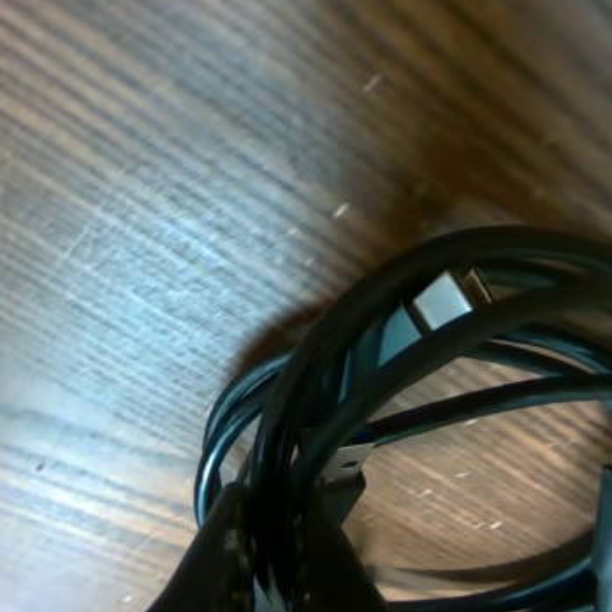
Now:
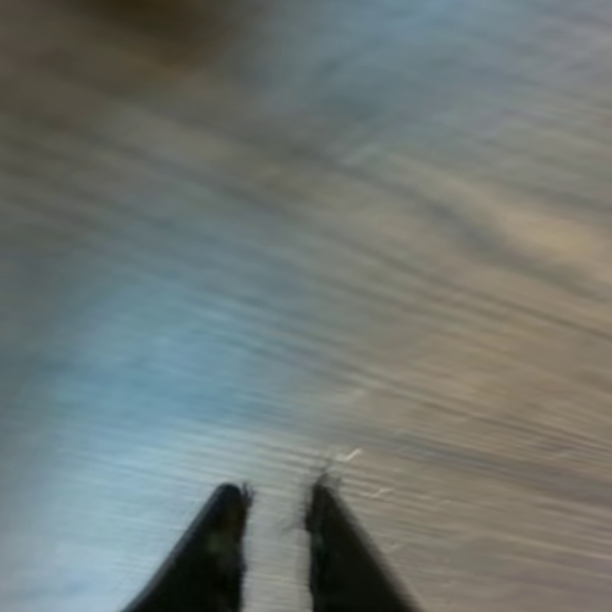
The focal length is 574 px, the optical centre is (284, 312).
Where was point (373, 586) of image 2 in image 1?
on the gripper
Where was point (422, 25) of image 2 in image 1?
out of view
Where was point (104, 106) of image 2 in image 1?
out of view
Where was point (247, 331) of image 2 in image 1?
out of view
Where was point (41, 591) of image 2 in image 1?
out of view
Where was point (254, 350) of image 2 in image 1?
out of view
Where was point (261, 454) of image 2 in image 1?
[221, 165]
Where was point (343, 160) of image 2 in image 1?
out of view
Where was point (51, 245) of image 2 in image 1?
out of view
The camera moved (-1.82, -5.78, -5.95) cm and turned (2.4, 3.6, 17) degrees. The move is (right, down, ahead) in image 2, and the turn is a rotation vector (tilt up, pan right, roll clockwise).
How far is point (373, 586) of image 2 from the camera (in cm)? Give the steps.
Match in image 1: it moves with the camera, so can't triangulate
Estimated depth ~ 6.2 cm
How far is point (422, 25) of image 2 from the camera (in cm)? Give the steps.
Match in image 1: out of view, so can't triangulate
Estimated depth ~ 10.8 cm
